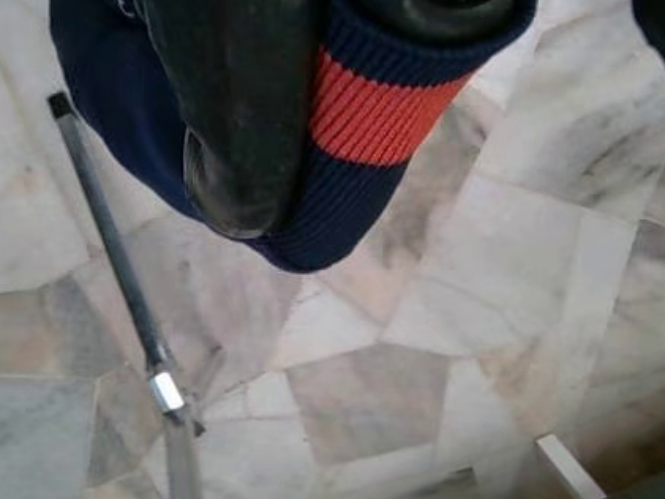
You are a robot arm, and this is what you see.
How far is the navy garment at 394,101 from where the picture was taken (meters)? 0.062 m
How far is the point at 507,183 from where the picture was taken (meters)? 0.977 m
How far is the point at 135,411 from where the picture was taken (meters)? 0.957 m
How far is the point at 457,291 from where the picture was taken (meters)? 1.048 m
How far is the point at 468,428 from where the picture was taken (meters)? 1.227 m
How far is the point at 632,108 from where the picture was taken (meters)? 0.990 m
